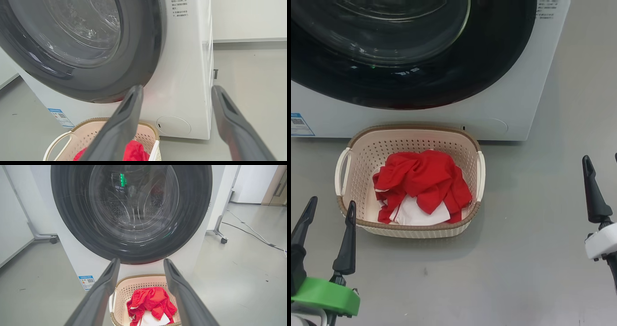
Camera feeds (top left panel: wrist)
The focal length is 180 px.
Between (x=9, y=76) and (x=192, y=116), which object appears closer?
(x=192, y=116)

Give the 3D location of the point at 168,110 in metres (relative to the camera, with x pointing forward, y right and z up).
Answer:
(0.498, 0.071, -0.086)

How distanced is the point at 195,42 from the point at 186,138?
0.372 metres

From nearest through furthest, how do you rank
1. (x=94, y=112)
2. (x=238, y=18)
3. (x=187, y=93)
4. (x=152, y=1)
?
(x=152, y=1) → (x=187, y=93) → (x=94, y=112) → (x=238, y=18)

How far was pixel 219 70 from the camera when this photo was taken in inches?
33.55

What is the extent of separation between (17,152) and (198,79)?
2.567 feet

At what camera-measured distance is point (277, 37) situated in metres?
0.811

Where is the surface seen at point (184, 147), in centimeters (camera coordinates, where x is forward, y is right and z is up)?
(56.5, 13.7, -22.1)

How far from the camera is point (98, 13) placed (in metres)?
0.421

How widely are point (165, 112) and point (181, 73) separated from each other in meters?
0.154

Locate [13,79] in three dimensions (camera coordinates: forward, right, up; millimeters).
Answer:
(1268, -850, 5)

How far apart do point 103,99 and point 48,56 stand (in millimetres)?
187

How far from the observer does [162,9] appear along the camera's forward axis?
12.36 inches

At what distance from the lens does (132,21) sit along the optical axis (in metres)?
0.325

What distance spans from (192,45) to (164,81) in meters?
0.119

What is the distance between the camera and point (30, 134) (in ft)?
2.703

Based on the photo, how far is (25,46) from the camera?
0.496 m

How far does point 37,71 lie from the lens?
0.512 meters

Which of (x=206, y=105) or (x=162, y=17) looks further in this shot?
(x=206, y=105)

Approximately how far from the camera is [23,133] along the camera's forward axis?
2.760 ft

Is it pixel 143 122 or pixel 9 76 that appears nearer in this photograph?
pixel 143 122

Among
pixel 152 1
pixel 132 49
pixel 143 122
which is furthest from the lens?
pixel 143 122

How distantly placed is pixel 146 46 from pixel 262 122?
509 millimetres
